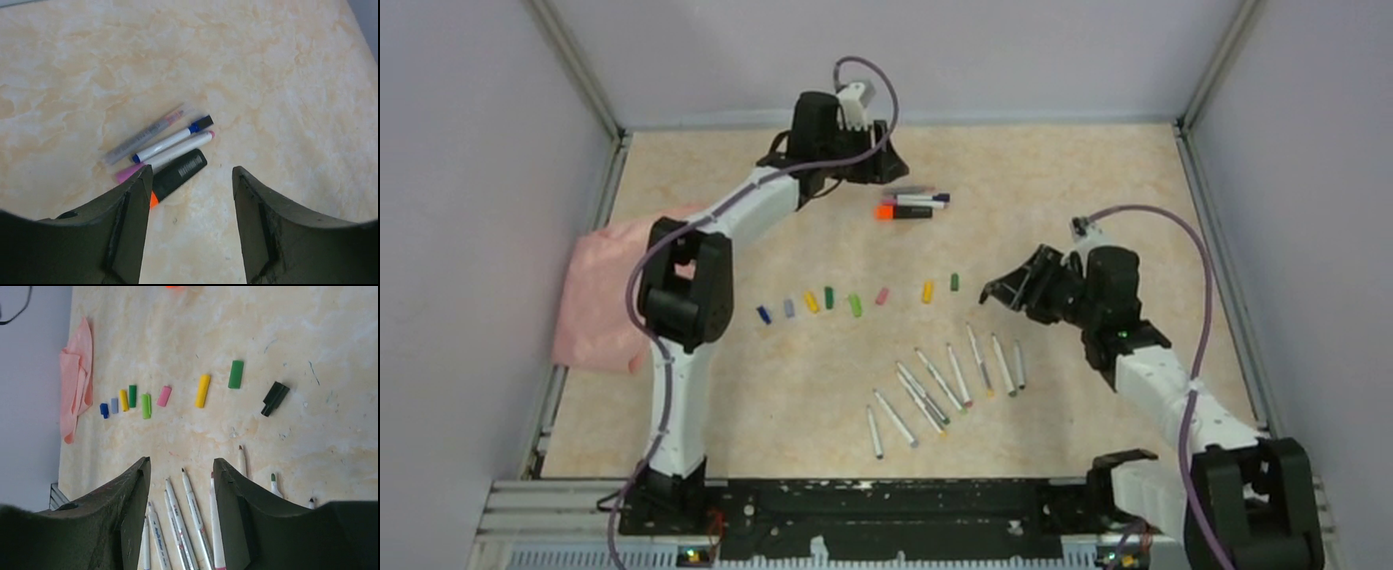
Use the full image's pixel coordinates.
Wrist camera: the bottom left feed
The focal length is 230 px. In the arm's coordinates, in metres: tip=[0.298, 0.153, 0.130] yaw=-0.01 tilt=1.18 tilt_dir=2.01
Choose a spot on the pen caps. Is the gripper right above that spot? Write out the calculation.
Pen caps: at (202, 391)
Where the gripper would land: (269, 460)
Offset right in the image ≈ -0.080 m
Offset up in the image ≈ 0.084 m
Image right, in the arm's axes = (cos(yaw), sin(yaw)) = (cos(-0.01), sin(-0.01)) = (1.000, -0.010)
Image up, in the arm's axes = (-sin(yaw), cos(yaw)) = (0.010, 1.000)
Move = offset right * image right + offset up * image up = -0.080 * (1.000, -0.010) + 0.084 * (0.010, 1.000) = (-0.079, 0.085) m
Goal = tip + move = (0.298, 0.153) + (-0.079, 0.085) = (0.219, 0.238) m
Distance to move = sqrt((-0.079)^2 + 0.085^2) = 0.116 m
Lined up (within 0.02 m)? 0.116 >= 0.02, so no
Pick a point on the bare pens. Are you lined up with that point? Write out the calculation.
Bare pens: at (191, 503)
Where the gripper would land: (269, 460)
Offset right in the image ≈ -0.105 m
Offset up in the image ≈ -0.056 m
Image right, in the arm's axes = (cos(yaw), sin(yaw)) = (cos(-0.01), sin(-0.01)) = (1.000, -0.010)
Image up, in the arm's axes = (-sin(yaw), cos(yaw)) = (0.010, 1.000)
Move = offset right * image right + offset up * image up = -0.105 * (1.000, -0.010) + (-0.056) * (0.010, 1.000) = (-0.106, -0.055) m
Goal = tip + move = (0.298, 0.153) + (-0.106, -0.055) = (0.192, 0.098) m
Distance to move = sqrt((-0.106)^2 + (-0.055)^2) = 0.119 m
Lined up (within 0.02 m)? 0.119 >= 0.02, so no
